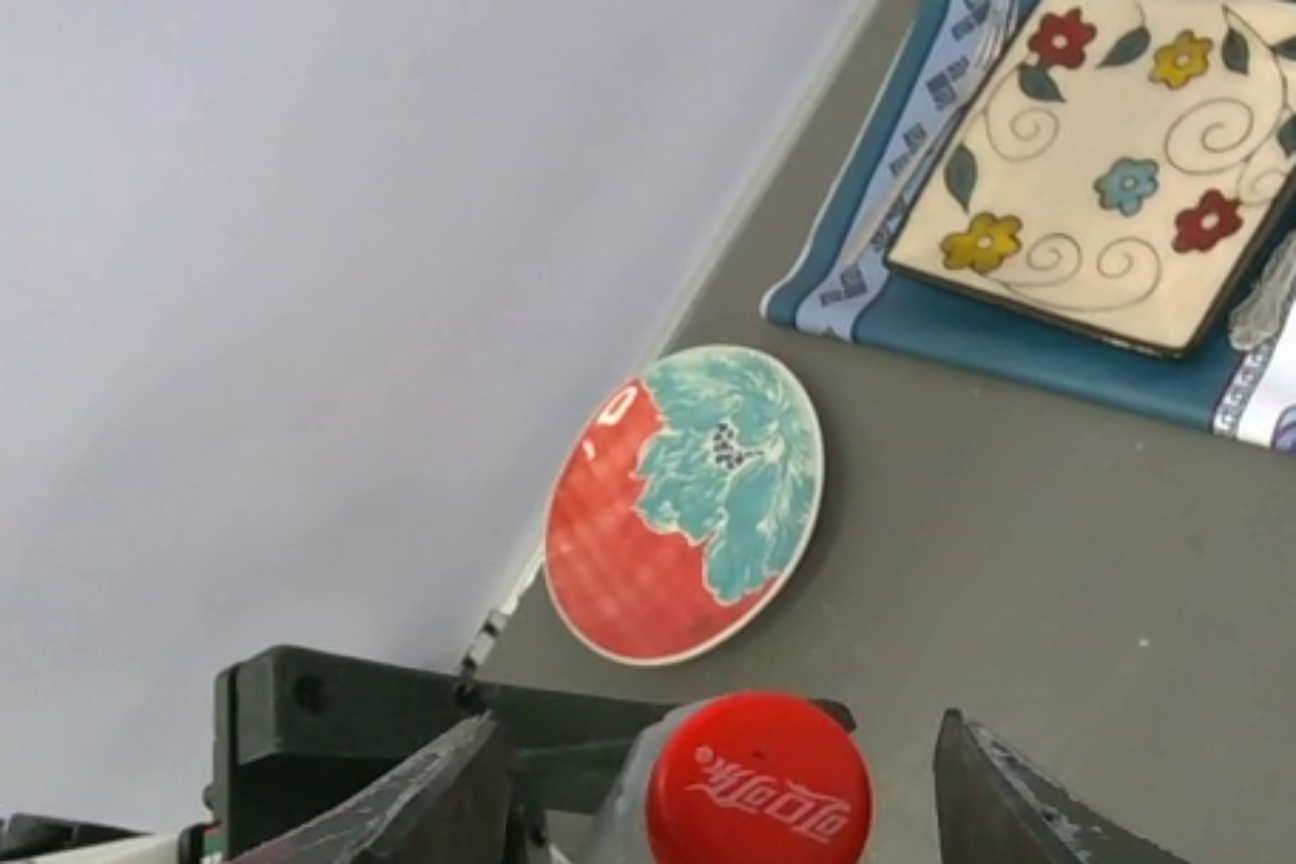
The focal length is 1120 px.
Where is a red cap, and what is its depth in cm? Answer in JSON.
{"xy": [760, 783], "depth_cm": 14.4}
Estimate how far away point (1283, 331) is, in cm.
55.7
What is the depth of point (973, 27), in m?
0.734
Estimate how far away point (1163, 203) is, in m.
0.607
